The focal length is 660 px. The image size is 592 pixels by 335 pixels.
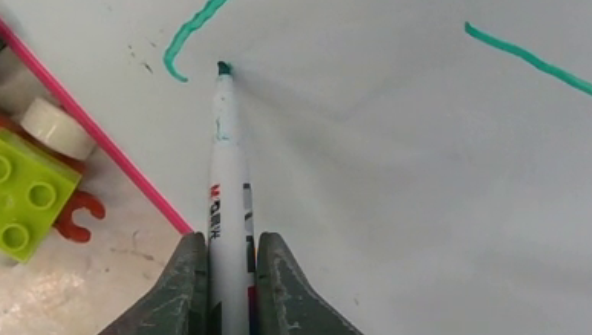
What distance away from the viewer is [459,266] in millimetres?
190

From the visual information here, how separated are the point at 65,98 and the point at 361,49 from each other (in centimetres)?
11.6

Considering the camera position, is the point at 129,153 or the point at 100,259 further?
the point at 100,259

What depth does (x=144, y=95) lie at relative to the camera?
0.205 metres

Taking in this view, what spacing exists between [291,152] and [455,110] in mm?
52

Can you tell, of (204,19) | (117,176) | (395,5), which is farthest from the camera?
(117,176)

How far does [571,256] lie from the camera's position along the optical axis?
17.0 cm

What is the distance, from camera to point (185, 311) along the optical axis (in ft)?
0.307

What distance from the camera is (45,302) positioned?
10.28 inches

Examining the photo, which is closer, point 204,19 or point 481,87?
point 481,87

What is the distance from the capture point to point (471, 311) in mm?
200

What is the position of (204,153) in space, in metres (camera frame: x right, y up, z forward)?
(-0.029, 0.004, 0.210)

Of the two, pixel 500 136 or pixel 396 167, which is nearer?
pixel 500 136

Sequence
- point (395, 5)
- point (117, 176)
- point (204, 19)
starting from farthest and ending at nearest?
1. point (117, 176)
2. point (204, 19)
3. point (395, 5)

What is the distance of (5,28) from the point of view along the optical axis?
215mm

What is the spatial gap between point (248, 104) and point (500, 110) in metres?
0.069

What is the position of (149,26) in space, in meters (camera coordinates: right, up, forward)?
(-0.042, 0.040, 0.186)

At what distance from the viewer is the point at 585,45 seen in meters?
0.136

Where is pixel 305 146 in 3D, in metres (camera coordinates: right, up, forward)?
(0.002, 0.006, 0.188)

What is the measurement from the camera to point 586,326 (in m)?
0.182

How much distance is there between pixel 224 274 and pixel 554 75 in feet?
0.270

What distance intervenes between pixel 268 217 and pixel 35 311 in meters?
0.114

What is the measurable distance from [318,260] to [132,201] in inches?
3.37
